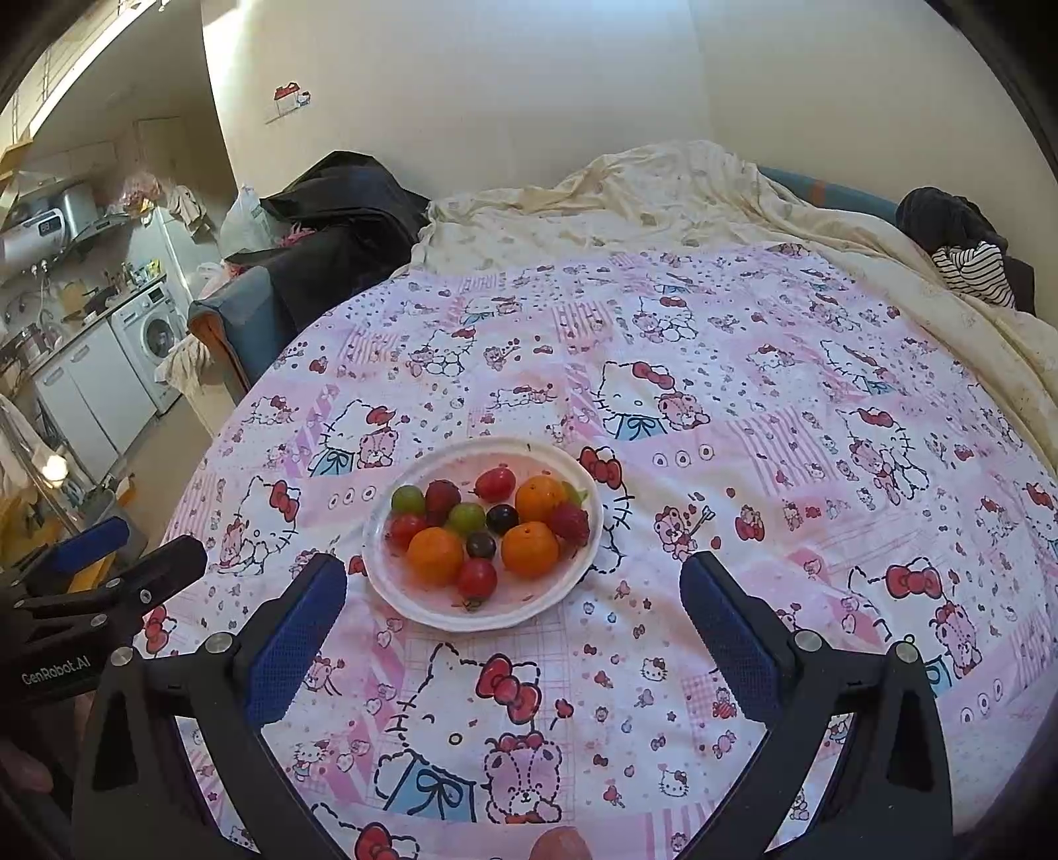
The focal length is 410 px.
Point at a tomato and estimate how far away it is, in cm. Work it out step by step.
Position in the image: (494, 485)
Edge pixels: (477, 494), (514, 476)
Span in pixels = √((514 - 477)² + (494 - 476)²) = 41 px
Physical span ≈ 3.7 cm
Depth = focal length × physical span / span in pixels = 410 × 3.7 / 41 = 37.0 cm
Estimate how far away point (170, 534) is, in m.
0.348
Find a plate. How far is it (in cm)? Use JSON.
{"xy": [516, 601], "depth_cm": 28.0}
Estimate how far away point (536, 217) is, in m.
1.207
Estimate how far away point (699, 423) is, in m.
0.366
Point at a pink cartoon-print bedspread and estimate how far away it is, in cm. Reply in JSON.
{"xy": [747, 407], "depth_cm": 36.9}
